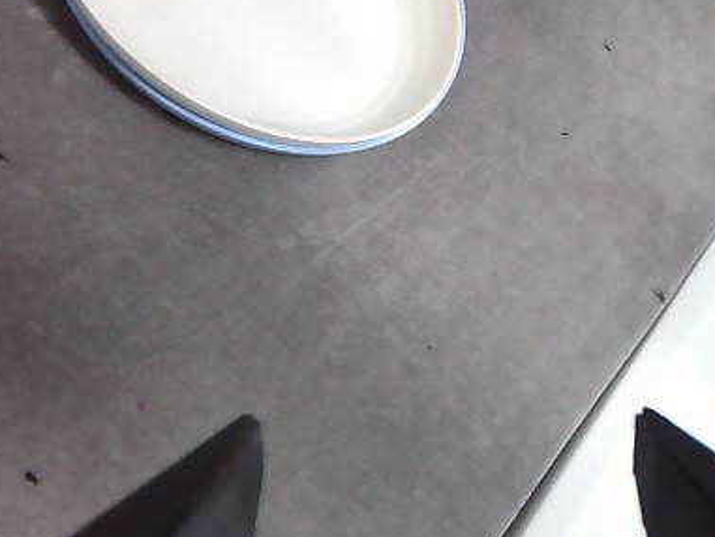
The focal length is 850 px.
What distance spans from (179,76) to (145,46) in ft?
0.060

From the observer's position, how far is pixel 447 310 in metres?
0.403

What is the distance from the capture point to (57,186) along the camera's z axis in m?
0.350

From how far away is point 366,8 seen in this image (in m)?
0.442

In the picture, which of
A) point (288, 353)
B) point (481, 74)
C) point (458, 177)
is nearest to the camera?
point (288, 353)

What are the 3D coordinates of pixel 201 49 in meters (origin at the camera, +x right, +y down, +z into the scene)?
(-0.069, -0.098, 0.390)

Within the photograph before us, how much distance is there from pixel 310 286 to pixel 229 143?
0.074 m

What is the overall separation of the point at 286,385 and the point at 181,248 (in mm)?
71

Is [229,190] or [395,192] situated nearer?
[229,190]

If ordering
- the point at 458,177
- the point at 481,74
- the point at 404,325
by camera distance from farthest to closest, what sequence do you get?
the point at 481,74
the point at 458,177
the point at 404,325

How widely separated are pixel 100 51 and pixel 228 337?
12.9 cm

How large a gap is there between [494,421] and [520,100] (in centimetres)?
18.3

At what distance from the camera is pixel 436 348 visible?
1.294 feet

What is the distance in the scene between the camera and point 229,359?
0.355 m

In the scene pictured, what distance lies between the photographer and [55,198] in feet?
1.142

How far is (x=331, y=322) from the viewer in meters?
0.378

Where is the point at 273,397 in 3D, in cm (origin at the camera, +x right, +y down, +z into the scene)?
(-3.4, 5.2, 35.7)

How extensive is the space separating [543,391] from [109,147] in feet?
0.740

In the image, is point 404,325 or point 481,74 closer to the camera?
point 404,325

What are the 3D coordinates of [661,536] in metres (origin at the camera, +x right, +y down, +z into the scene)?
(0.038, 0.034, 0.106)

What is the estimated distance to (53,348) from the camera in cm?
33.0

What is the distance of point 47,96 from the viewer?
0.361 metres
